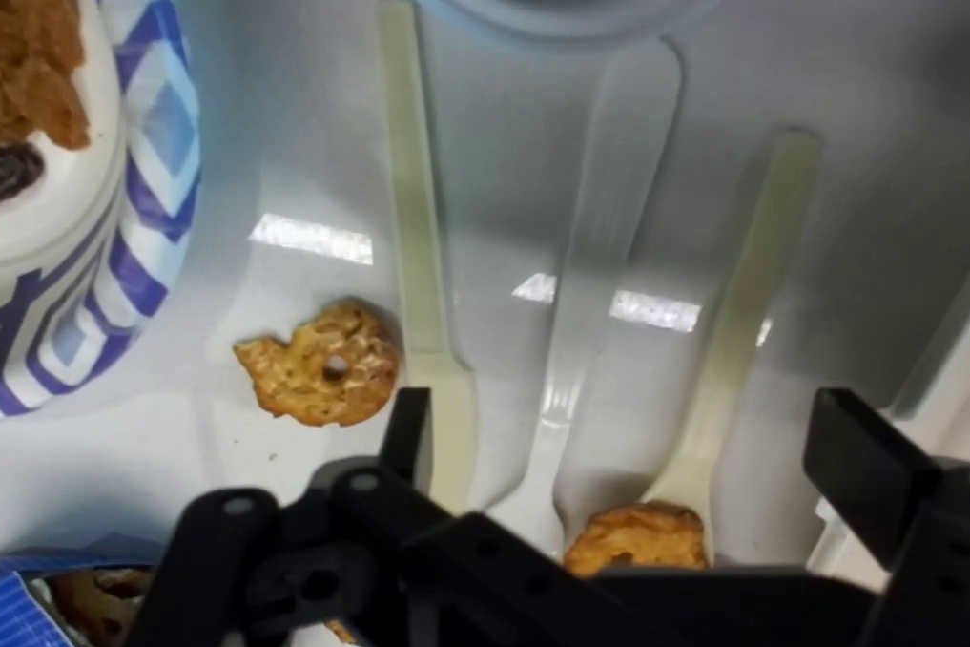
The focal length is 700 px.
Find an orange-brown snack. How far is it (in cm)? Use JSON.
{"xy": [648, 532], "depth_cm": 19.2}
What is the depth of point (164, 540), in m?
0.211
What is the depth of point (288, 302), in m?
0.177
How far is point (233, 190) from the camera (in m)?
0.165
